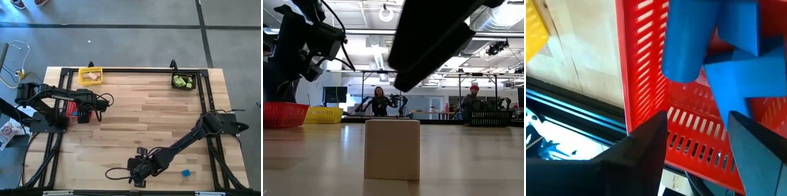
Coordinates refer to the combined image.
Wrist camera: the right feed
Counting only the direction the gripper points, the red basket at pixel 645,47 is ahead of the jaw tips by 2.9 cm.
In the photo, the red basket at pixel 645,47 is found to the left of the gripper.
